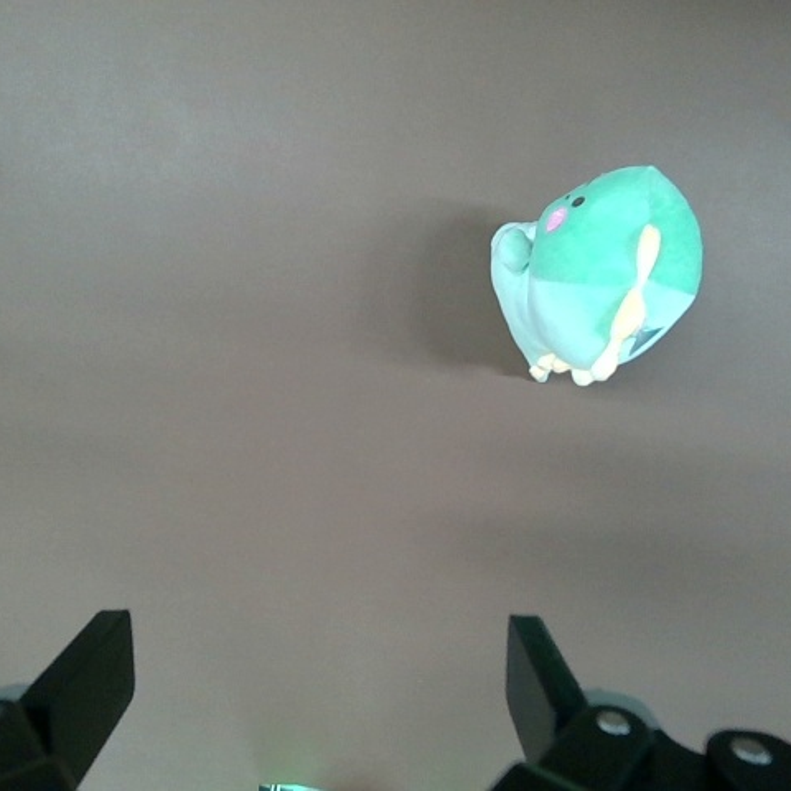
The true width of the green plush dinosaur at <600, 274> is eleven centimetres.
As far as I can tell, the green plush dinosaur at <600, 274> is thirty-eight centimetres from the camera.
